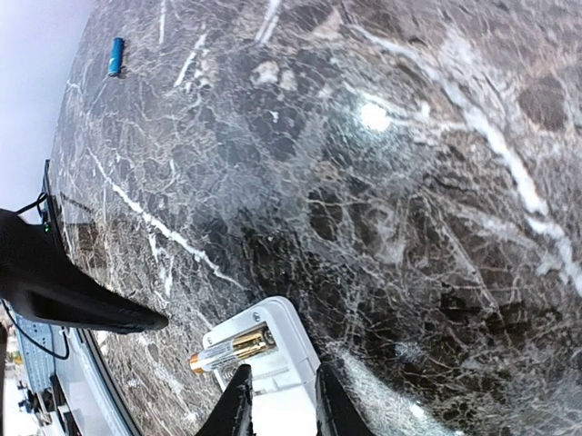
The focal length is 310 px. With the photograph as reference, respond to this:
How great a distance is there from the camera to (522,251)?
7.1 centimetres

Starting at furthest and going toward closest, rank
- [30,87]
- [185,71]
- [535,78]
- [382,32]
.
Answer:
[30,87]
[185,71]
[382,32]
[535,78]

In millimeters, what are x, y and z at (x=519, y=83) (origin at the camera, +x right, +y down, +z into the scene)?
(71, -41, 68)

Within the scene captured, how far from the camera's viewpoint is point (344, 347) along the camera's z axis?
0.355ft

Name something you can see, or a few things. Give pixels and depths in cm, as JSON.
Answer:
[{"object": "remote", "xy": [277, 351], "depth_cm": 11.3}, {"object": "pale tan battery", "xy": [232, 351], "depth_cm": 11.9}]

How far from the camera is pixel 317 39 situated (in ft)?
0.37

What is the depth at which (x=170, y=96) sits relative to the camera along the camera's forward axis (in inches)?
7.16

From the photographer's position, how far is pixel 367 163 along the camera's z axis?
0.10m

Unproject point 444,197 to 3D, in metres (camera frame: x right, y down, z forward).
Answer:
(0.049, -0.007, 0.086)

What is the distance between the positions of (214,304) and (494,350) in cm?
12.9

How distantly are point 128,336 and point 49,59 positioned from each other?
0.51m

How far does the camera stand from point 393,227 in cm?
9.7

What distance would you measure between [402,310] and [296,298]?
0.142 feet

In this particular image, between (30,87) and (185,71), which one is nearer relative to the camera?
(185,71)

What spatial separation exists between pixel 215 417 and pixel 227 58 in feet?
0.51

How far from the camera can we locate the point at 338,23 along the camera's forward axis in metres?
0.11

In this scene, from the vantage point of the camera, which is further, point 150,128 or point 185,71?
point 150,128

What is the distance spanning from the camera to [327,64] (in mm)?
111
